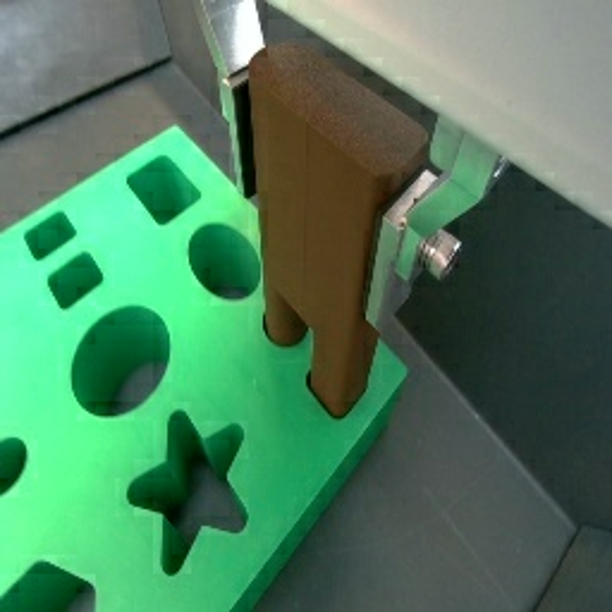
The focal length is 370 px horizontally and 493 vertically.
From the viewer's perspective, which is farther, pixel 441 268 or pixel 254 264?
pixel 254 264

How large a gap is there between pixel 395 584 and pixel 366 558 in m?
0.018

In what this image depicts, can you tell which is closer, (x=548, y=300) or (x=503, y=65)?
(x=503, y=65)

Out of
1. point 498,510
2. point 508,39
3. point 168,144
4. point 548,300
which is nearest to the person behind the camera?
point 508,39

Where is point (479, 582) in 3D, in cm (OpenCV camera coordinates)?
(9.9, 11.4, 20.3)

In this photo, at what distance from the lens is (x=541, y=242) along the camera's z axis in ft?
0.640

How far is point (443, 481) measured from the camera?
0.227 meters

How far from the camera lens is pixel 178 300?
222 mm

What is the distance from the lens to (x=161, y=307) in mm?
219

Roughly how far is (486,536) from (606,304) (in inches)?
4.48

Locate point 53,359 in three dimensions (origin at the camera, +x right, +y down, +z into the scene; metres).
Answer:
(-0.134, 0.022, 0.203)

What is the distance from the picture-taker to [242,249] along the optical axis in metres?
0.254

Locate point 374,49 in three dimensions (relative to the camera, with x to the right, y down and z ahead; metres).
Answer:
(0.016, -0.041, 0.079)

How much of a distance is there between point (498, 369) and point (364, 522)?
10.8 centimetres

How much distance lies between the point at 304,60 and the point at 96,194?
197mm

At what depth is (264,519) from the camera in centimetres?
17.0

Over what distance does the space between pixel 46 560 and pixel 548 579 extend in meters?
0.254

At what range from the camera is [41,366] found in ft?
0.658

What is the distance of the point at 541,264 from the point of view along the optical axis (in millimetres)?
197

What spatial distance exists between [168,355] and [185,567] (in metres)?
0.103

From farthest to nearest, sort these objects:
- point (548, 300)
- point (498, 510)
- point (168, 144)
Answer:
point (168, 144) → point (498, 510) → point (548, 300)

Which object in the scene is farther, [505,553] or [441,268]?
[505,553]

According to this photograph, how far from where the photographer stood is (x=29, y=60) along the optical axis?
1.208 feet
